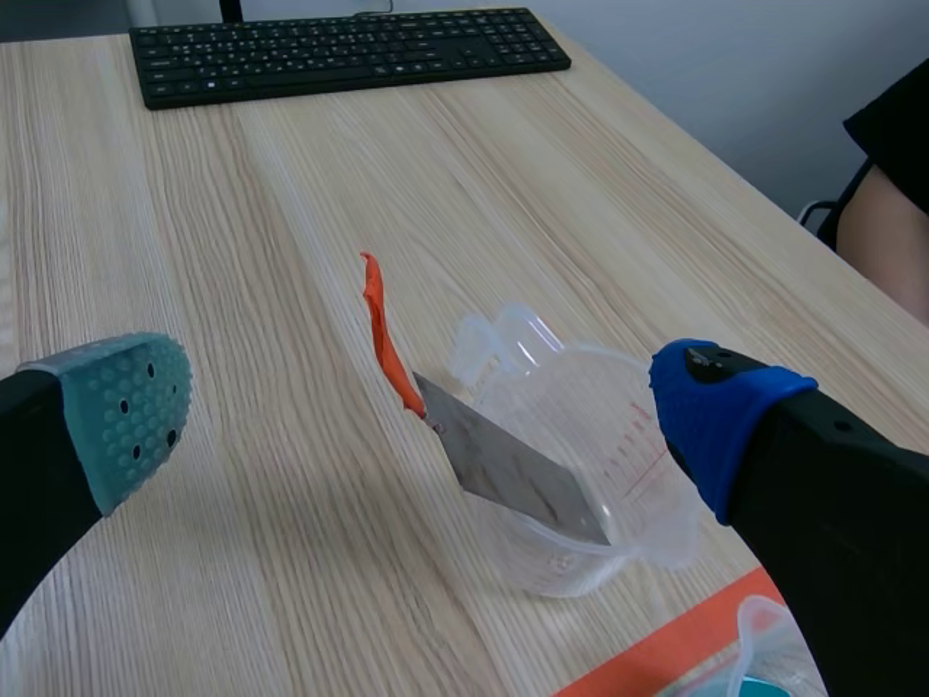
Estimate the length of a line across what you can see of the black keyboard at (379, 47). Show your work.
Physical size ≈ 41.9 cm
Edge pixels: (137, 70), (547, 32)
Size in the image = sqrt((547 - 137)^2 + (70 - 32)^2) = 412 px
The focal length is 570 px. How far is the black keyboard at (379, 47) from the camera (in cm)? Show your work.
Depth = focal length * physical size / size in the image = 570 * 41.9 / 412 = 58.0 cm
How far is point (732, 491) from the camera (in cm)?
9.4
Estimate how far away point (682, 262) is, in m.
0.43
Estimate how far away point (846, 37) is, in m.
0.65
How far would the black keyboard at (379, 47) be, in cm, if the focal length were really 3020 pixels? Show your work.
Depth = focal length * physical size / size in the image = 3020 * 41.9 / 412 = 307.1 cm
